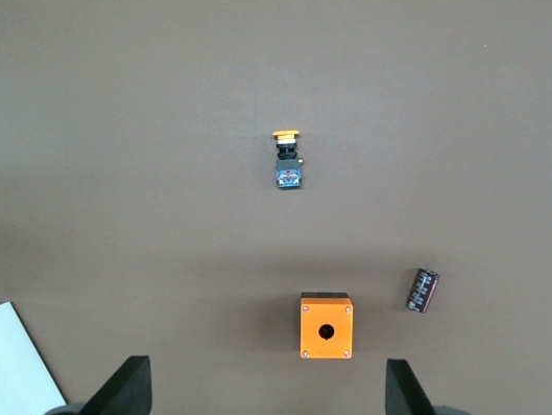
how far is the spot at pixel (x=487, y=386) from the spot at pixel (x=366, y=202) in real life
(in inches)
Just about 13.9in.

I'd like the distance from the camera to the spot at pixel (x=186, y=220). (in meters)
It's roughly 0.617m from the lens.

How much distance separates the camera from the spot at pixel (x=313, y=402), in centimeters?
Roughly 62.8cm from the viewpoint.

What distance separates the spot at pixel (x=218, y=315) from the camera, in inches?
The spot at pixel (x=218, y=315) sits about 24.6in away.

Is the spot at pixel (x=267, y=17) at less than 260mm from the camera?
No.

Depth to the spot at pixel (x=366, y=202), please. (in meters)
I'd estimate 0.599m.

